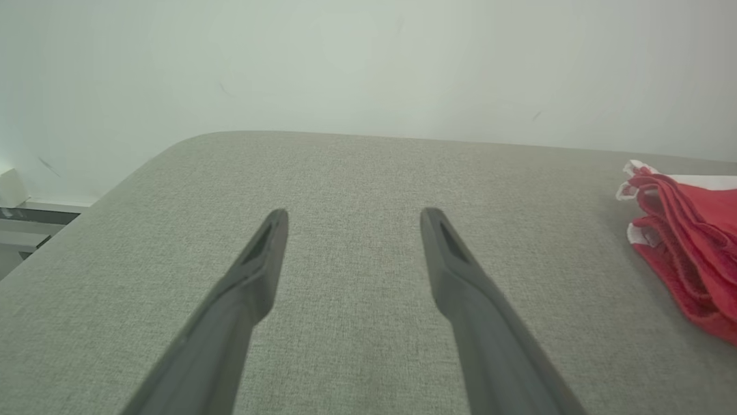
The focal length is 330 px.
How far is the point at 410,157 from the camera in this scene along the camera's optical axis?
405 millimetres

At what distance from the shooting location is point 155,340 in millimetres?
195

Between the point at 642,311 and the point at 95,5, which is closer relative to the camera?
the point at 642,311

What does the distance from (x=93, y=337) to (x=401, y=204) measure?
25.4 cm

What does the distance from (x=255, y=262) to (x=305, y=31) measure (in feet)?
1.893

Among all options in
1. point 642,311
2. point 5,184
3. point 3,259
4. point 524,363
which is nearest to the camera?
point 524,363

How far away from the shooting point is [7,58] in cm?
57.5

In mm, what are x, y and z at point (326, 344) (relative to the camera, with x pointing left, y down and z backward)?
(25, 84, -200)

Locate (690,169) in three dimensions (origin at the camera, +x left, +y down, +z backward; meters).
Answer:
(-0.420, -0.050, -0.435)

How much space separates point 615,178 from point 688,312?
20.9 centimetres

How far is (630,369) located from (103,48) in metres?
0.844

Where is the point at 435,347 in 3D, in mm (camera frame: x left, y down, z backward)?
(-41, 86, -203)

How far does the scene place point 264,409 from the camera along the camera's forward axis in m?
0.169

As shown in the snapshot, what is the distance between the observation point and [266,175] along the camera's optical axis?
0.358m

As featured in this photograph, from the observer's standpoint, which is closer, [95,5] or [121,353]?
[121,353]

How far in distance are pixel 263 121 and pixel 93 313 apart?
1.621ft

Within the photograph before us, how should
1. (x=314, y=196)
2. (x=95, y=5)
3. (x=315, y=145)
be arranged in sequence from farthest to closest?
(x=95, y=5) > (x=315, y=145) > (x=314, y=196)

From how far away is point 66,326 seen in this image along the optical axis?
0.200m

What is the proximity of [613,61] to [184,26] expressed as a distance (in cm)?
74.7

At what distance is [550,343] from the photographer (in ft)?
0.683

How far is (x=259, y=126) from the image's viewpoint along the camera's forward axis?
0.643 meters

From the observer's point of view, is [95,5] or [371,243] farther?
[95,5]

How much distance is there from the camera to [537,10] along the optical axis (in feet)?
1.765
